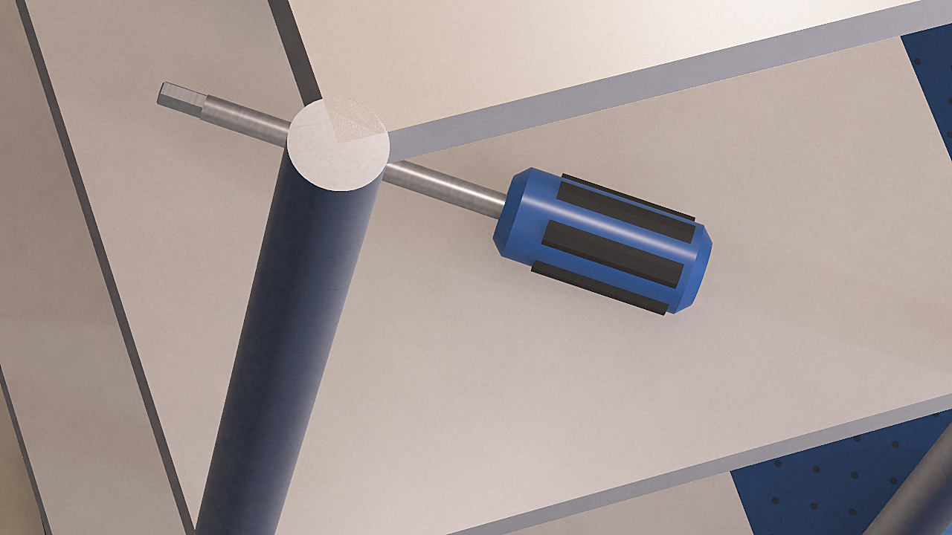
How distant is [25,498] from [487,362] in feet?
1.565

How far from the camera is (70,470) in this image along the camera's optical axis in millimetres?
965

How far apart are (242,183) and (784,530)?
0.527 meters

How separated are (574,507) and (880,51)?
0.132 metres

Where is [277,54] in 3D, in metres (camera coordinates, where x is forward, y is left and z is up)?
(0.772, 0.044, 0.047)

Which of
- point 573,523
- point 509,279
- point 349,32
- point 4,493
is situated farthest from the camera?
point 4,493

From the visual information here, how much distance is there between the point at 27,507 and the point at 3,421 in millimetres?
33

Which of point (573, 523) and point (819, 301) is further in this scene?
point (573, 523)

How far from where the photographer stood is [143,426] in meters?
0.974

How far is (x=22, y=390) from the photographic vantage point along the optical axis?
3.190ft

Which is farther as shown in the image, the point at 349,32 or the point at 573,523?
the point at 573,523

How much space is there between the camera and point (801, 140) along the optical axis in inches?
30.83

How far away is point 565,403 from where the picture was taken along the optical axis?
750mm

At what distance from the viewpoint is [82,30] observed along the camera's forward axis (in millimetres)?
767

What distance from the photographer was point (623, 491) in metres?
0.749

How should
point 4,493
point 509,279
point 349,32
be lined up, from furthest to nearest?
point 4,493
point 509,279
point 349,32

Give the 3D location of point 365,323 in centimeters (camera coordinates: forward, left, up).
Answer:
(75.0, 2.4, -1.2)

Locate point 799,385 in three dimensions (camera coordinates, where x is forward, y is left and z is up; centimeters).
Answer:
(76.0, -7.1, -2.6)

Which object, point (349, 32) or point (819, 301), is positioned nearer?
point (349, 32)

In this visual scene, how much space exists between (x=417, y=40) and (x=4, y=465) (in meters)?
0.702

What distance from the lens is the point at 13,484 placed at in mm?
1199

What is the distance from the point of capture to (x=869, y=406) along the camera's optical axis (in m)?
0.760

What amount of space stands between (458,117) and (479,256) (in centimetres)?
24.0
